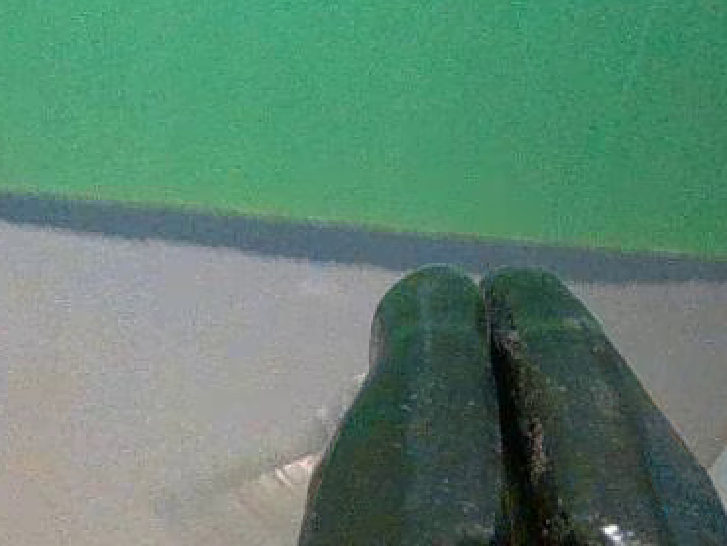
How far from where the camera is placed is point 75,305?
1.501 feet

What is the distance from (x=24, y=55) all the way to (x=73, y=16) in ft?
0.101

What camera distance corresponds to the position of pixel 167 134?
1.329 ft

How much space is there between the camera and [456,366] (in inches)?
2.80

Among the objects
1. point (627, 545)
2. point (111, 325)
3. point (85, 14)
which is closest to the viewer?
point (627, 545)

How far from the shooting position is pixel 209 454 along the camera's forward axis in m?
0.535

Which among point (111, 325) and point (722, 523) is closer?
point (722, 523)

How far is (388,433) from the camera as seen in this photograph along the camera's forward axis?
0.210 feet

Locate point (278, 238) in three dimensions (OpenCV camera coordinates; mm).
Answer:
(-47, -19, 447)

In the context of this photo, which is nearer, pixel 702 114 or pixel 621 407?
pixel 621 407

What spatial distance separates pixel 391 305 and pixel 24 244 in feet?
1.281

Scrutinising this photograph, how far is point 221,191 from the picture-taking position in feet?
1.394

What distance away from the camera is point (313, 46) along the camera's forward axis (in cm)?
38.7

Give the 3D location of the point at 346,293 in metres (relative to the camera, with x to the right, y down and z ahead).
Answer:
(-0.009, 0.012, 0.472)

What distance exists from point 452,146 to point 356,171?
5.4 cm

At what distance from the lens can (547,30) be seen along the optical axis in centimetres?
39.5

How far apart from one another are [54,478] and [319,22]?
34.5cm

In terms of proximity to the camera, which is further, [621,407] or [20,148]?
[20,148]

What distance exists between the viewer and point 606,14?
39.4cm

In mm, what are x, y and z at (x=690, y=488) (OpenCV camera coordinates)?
(26, 17, 61)

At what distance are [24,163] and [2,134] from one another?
17 millimetres

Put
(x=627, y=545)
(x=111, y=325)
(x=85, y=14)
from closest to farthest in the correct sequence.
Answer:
(x=627, y=545), (x=85, y=14), (x=111, y=325)

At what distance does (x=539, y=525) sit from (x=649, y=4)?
392mm
